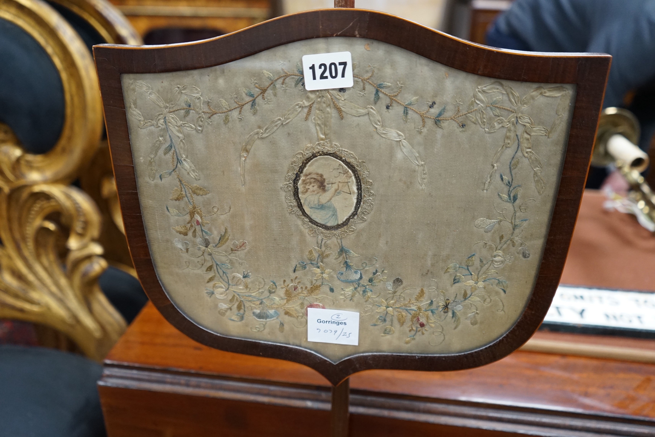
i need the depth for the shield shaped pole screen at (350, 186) 479 millimeters.
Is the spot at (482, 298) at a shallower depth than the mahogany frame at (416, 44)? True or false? False.
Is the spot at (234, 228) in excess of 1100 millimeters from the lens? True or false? False.
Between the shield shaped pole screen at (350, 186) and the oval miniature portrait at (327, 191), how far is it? 18 millimeters.
